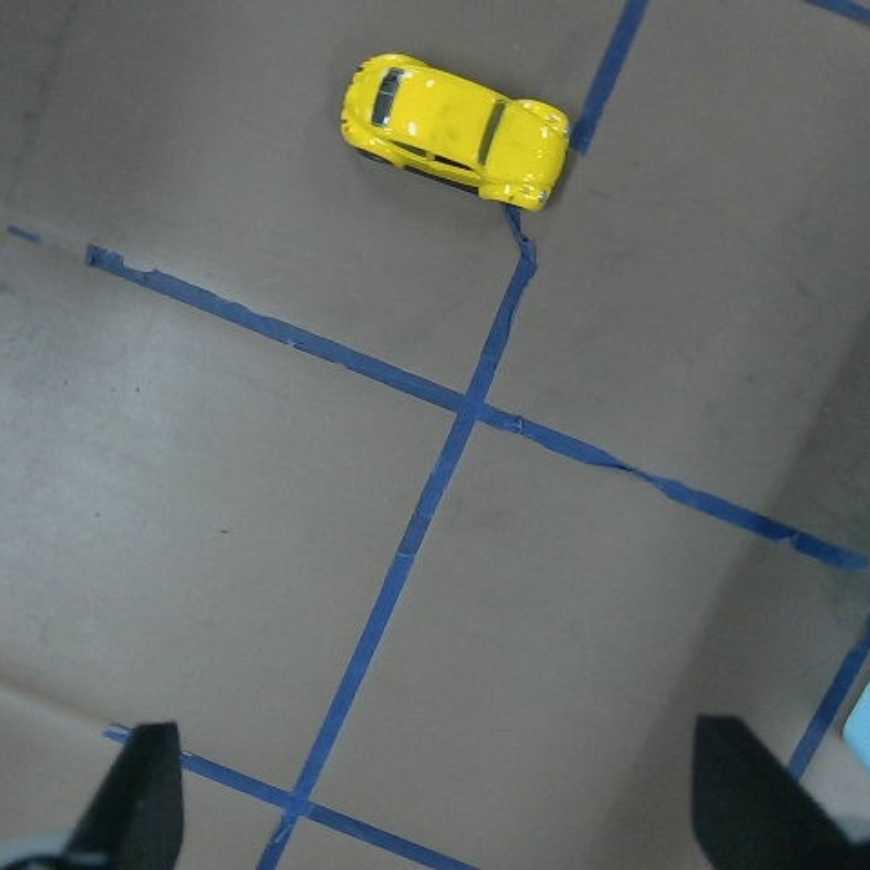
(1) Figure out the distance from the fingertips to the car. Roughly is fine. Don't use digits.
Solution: Twenty-nine centimetres
